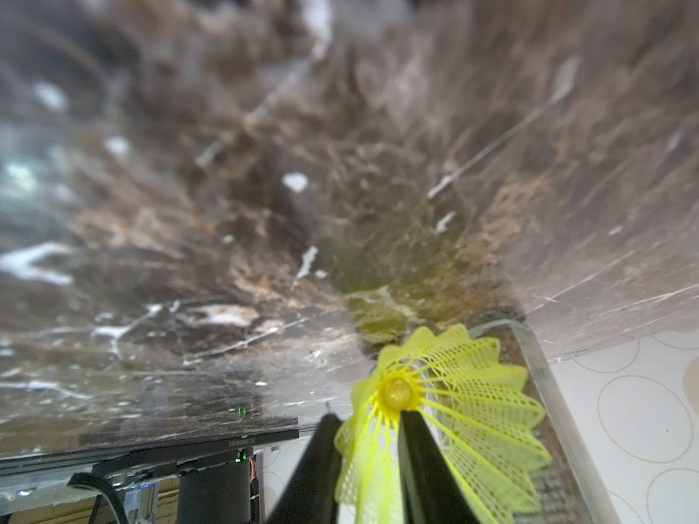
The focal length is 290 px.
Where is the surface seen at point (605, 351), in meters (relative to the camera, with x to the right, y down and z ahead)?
(0.406, 0.133, 0.433)

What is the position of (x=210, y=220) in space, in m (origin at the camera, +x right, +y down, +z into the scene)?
(-0.020, -0.006, 0.045)

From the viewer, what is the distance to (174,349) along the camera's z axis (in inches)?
3.29

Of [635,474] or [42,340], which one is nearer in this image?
[42,340]

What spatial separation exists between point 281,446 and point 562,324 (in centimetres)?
27.9

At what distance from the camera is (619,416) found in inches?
15.82

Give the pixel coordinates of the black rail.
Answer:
(157, 445)

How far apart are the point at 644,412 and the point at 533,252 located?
533 mm

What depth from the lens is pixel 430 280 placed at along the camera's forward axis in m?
0.077

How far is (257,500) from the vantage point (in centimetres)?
28.6

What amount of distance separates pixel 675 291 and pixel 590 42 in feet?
0.693

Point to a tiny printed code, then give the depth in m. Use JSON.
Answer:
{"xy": [250, 441], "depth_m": 0.308}

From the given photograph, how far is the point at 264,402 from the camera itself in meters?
0.181

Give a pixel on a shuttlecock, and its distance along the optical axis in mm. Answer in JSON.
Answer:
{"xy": [462, 398], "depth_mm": 99}

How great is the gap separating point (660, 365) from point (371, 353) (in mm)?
533

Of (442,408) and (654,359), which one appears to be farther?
(654,359)

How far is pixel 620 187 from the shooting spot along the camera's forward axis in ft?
0.187

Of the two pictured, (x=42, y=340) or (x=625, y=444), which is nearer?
(x=42, y=340)

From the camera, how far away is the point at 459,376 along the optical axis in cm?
10.0

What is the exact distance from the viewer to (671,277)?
0.424 feet
